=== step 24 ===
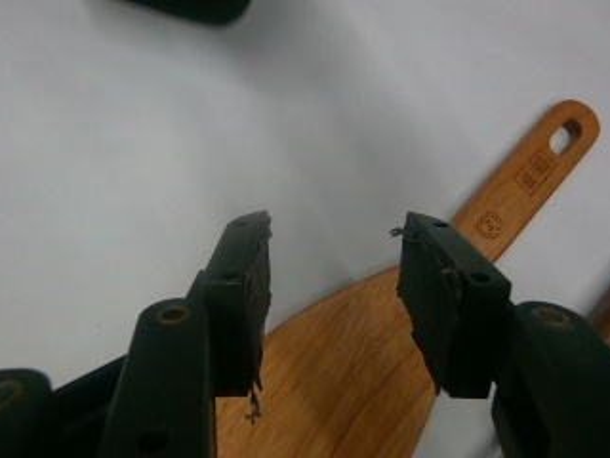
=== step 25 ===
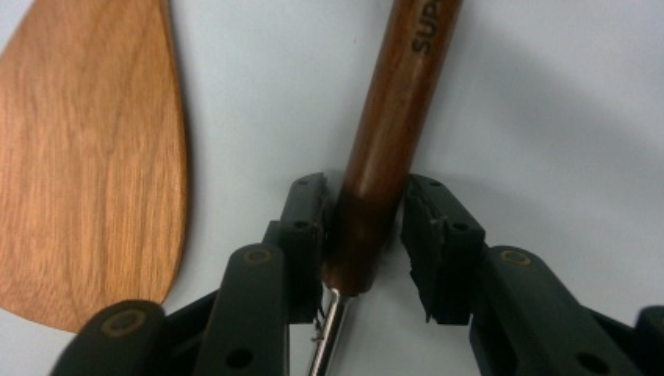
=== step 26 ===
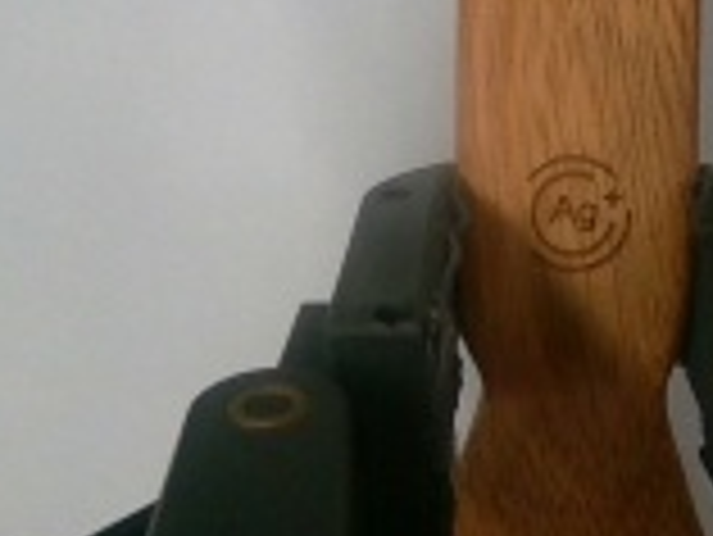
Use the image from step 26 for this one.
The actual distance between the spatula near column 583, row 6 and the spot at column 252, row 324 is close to 7.8 centimeters.
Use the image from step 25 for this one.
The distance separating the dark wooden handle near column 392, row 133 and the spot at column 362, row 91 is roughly 2.6 centimeters.
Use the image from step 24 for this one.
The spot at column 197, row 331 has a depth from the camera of 6.7 centimeters.
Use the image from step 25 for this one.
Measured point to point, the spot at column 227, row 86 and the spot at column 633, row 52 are 12.0 centimeters apart.
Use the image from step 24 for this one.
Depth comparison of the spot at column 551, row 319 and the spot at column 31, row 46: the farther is the spot at column 31, row 46.
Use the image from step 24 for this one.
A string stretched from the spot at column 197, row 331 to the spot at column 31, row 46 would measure 16.8 centimeters.
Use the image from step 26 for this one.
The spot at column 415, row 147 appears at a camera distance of 14.6 centimeters.
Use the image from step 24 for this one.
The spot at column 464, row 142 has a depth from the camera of 19.0 centimeters.
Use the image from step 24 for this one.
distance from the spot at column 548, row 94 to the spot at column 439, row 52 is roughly 5.7 centimeters
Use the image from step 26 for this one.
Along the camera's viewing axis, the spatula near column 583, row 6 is 8.4 centimeters out.
